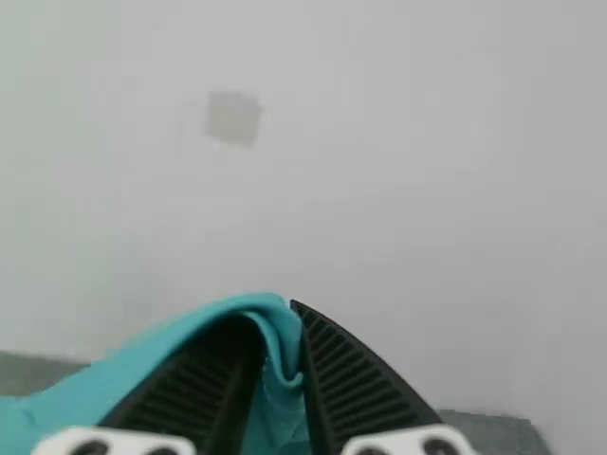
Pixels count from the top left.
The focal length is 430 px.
<question>Work out how far the spot at (168, 106) is from the camera's viewpoint. I need it in inches.</question>
<answer>18.4 inches</answer>
<question>From the camera's point of view, is the spot at (509, 75) or the spot at (432, 293) farther away?</question>
<answer>the spot at (432, 293)</answer>
<question>Tell me the distance from the viewpoint to the spot at (345, 235). I need it in inches.</question>
<answer>21.5 inches</answer>
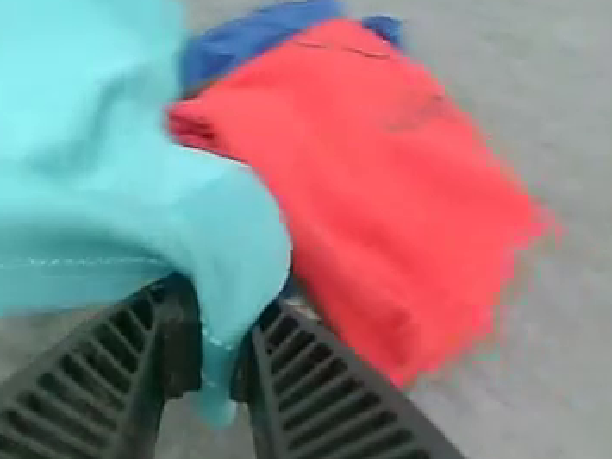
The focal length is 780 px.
<question>Work out how far the spot at (376, 282) is from the camera's viewpoint. I need it in inches.</question>
<answer>13.1 inches</answer>
<question>From the camera's point of view, is the spot at (330, 80) or the spot at (131, 392) farther away?</question>
<answer>the spot at (330, 80)</answer>
<question>Tell me the distance from the viewpoint to the spot at (57, 378). I need it in inches.</question>
<answer>4.0 inches</answer>
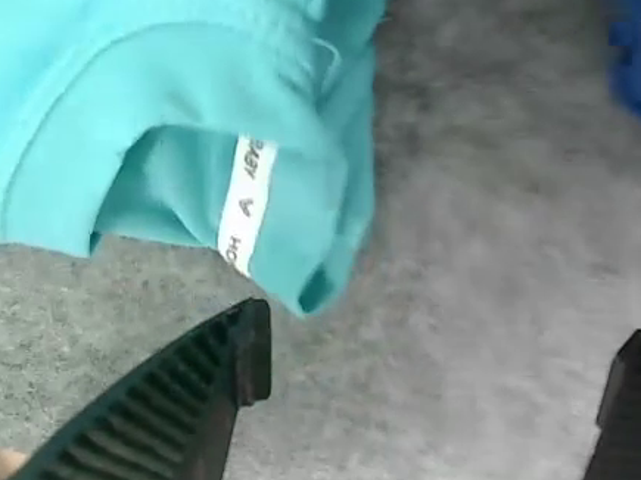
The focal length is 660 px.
<question>Work out how far the spot at (11, 83) is from the camera's viewpoint. I need it in inches.</question>
<answer>6.1 inches</answer>
<question>From the camera's point of view, is the spot at (425, 77) or the spot at (391, 376) farther away?</question>
<answer>the spot at (391, 376)</answer>
<question>Tell me the distance from the viewpoint to the spot at (585, 351). I need it in inches.</question>
<answer>7.8 inches</answer>
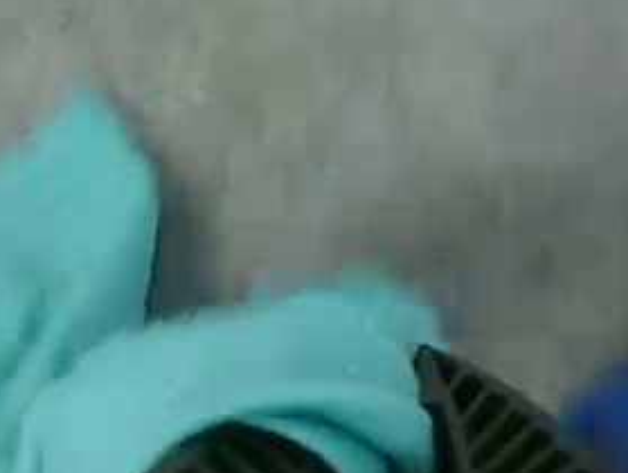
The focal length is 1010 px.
<question>Work out how far the spot at (257, 273) is from the camera's viewpoint. I need it in inches.</question>
<answer>11.7 inches</answer>
<question>Tell me the distance from the viewpoint to the spot at (52, 152). I need it in inches.</question>
<answer>11.7 inches</answer>
